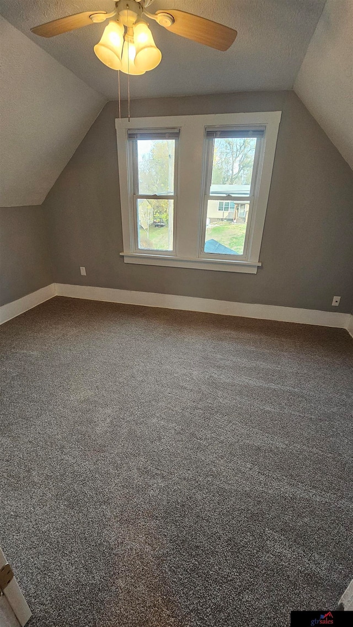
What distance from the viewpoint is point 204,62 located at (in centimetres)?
199

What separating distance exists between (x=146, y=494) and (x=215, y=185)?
2814mm

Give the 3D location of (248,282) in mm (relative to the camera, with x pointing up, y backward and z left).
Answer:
(367, -3098, -854)

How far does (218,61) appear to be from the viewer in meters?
1.97

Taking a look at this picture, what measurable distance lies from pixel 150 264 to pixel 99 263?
0.73 metres

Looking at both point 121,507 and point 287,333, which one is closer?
point 121,507

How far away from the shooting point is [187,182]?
282 cm

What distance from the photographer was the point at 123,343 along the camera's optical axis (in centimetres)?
263

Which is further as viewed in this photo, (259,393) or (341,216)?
(341,216)

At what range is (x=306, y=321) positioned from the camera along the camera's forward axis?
3.09m

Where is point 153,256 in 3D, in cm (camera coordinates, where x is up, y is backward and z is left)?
(71, -324, 28)

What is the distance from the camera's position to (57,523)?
1193mm

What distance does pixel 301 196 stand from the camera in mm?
2631

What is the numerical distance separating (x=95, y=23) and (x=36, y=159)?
1.45m

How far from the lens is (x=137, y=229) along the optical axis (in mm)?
3217

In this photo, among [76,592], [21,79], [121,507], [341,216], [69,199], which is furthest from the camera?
[69,199]

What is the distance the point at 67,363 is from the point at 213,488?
1.60 metres

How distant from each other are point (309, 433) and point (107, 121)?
3488 millimetres

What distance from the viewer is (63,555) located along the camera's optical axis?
1.09 metres

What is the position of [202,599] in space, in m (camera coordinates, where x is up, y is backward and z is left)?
(-1.06, -0.97, -0.10)

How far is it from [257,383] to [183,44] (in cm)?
251

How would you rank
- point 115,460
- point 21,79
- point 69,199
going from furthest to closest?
point 69,199
point 21,79
point 115,460
